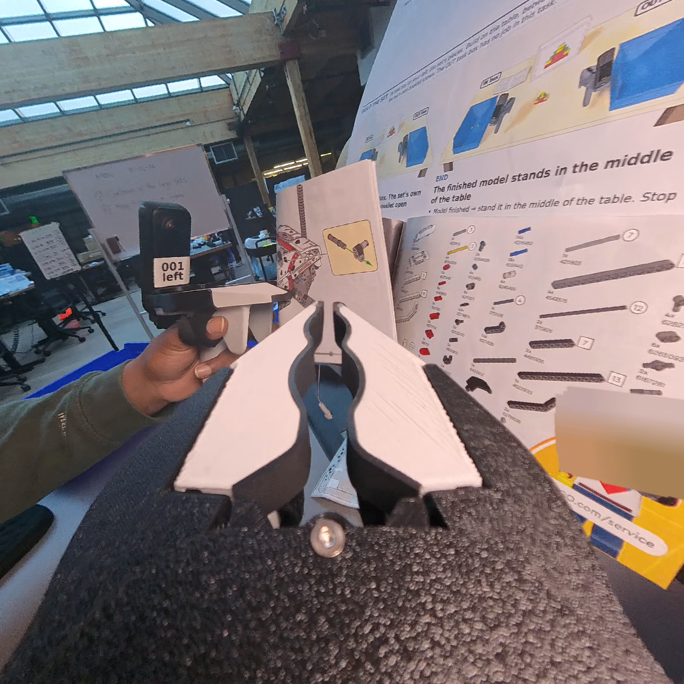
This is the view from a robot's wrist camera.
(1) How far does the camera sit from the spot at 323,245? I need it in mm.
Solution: Depth: 206 mm.
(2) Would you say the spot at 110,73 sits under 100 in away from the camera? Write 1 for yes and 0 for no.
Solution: 0
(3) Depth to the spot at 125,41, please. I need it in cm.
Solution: Maybe 386.4 cm.
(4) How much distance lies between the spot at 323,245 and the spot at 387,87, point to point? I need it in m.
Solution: 0.174 m or so.
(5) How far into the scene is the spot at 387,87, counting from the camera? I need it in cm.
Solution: Estimated at 26.7 cm.
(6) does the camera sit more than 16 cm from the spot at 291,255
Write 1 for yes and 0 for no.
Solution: 1
